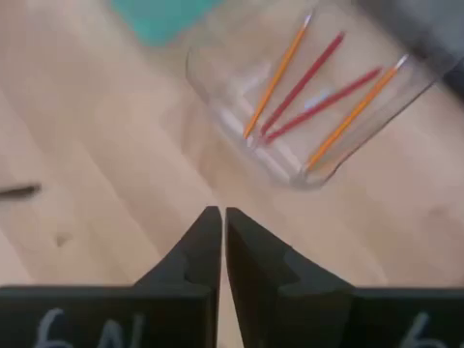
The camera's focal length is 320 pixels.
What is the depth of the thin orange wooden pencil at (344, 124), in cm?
38.0
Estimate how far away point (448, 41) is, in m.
0.345
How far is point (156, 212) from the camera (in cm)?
36.7
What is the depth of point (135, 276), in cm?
35.8
